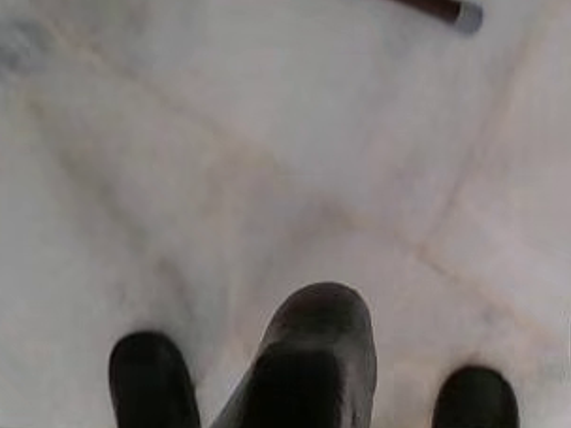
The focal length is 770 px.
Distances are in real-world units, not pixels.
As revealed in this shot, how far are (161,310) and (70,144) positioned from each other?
181mm

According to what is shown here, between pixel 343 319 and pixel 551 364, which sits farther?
pixel 551 364

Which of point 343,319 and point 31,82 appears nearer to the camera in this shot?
point 343,319

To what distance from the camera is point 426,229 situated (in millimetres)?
651

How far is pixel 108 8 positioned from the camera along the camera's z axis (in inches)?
29.97

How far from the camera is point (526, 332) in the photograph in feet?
2.014

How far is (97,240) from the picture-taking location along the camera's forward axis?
729 millimetres

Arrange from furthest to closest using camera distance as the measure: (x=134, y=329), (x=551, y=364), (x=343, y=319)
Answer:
(x=134, y=329) > (x=551, y=364) > (x=343, y=319)

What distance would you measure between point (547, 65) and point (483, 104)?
6.5cm

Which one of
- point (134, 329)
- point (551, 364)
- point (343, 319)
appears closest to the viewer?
point (343, 319)

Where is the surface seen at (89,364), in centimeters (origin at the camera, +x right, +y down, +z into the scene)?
(-17.6, 13.9, 71.3)

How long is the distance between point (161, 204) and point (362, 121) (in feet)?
0.652

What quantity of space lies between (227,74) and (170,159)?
9.3 centimetres

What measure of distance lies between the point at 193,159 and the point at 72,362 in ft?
0.706

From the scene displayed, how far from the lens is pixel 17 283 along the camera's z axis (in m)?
0.743

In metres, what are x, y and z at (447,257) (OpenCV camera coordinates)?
(0.139, 0.038, 0.642)

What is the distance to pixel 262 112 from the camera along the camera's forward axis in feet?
2.316

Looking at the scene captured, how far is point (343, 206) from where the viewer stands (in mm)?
673

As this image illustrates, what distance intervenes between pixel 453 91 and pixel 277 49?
16.5 cm

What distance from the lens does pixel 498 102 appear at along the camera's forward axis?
25.64 inches

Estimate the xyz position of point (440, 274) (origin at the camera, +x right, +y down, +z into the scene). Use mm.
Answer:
(133, 53, 642)

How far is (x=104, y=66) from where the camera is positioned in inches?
29.64

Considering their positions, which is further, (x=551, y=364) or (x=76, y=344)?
(x=76, y=344)
